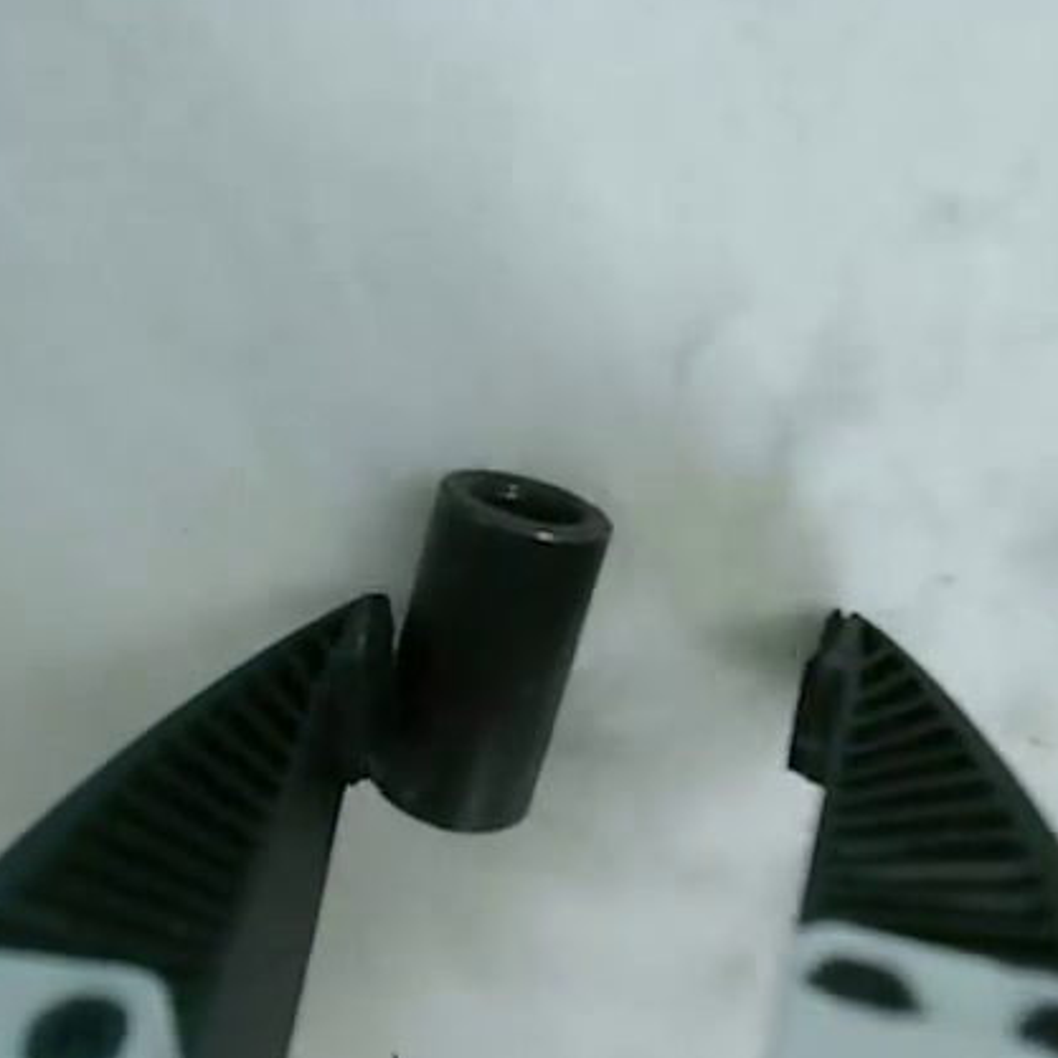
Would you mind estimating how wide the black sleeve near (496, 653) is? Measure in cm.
2.0
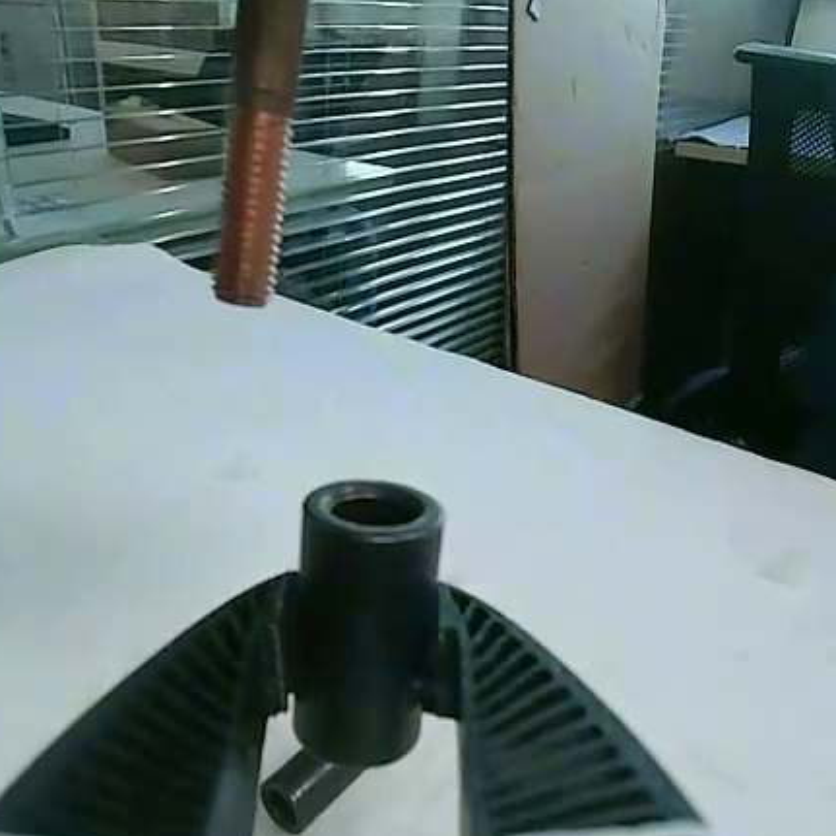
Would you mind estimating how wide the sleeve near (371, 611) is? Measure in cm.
2.3
